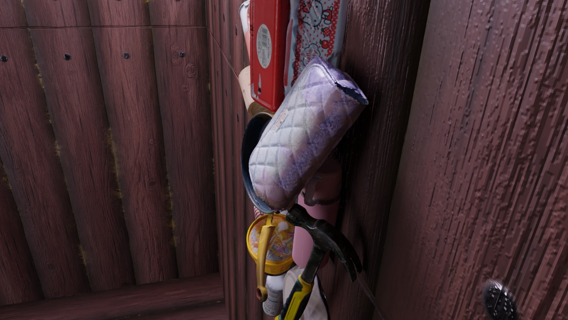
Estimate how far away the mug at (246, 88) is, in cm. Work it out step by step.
Edges: (246, 66), (271, 114)
Physical span across the line of sight ≈ 13.2 cm
Apparent span = sqrt((271 - 246)^2 + (114 - 66)^2) = 54 px
Focal length ≈ 410 px
Depth = focal length * physical span / apparent span = 410 * 13.2 / 54 = 100.2 cm
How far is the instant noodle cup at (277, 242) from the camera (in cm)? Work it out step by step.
Edges: (274, 214), (274, 275)
Physical span across the line of sight ≈ 13.6 cm
Apparent span = 275 - 214 = 61 px
Depth = focal length * physical span / apparent span = 410 * 13.6 / 61 = 91.4 cm
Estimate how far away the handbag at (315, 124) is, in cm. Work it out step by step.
Edges: (347, 74), (256, 194)
Physical span across the line of sight ≈ 20.8 cm
Apparent span = sqrt((347 - 256)^2 + (194 - 74)^2) = 151 px
Depth = focal length * physical span / apparent span = 410 * 20.8 / 151 = 56.5 cm
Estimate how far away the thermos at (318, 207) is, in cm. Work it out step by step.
Edges: (331, 157), (301, 267)
Physical span across the line of sight ≈ 18.1 cm
Apparent span = sqrt((331 - 301)^2 + (267 - 157)^2) = 114 px
Depth = focal length * physical span / apparent span = 410 * 18.1 / 114 = 65.1 cm
